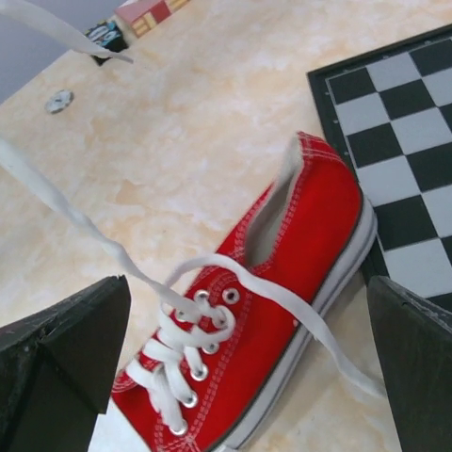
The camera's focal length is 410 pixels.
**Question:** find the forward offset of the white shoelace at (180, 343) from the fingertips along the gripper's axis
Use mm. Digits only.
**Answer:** 22

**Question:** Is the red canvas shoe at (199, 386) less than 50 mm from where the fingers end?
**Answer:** No.

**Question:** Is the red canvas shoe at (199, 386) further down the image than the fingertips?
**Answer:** Yes.

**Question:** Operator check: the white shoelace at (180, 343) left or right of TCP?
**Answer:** left

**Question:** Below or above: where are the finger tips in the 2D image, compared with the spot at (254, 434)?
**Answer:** Above.

